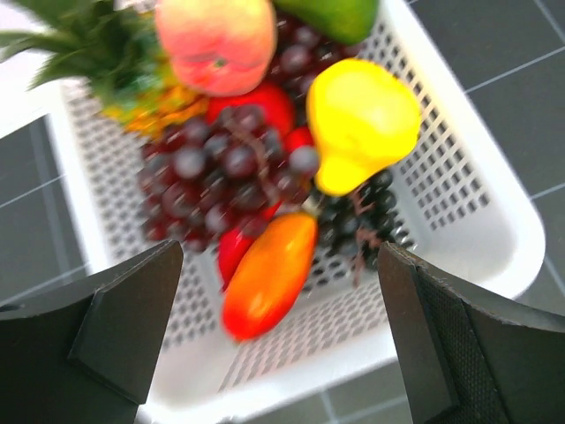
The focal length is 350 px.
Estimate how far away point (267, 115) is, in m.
0.255
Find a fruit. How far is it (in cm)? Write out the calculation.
Location: (218, 41)
Endpoints: (164, 48), (274, 48)
Apparent span = 274 - 164 = 110 px
Real span: about 6.9 cm
Depth = focal length * real span / apparent span = 350 * 6.9 / 110 = 22.0 cm
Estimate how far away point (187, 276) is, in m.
0.276
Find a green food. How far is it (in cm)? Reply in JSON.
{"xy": [346, 21], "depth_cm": 22.1}
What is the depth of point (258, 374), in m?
0.212
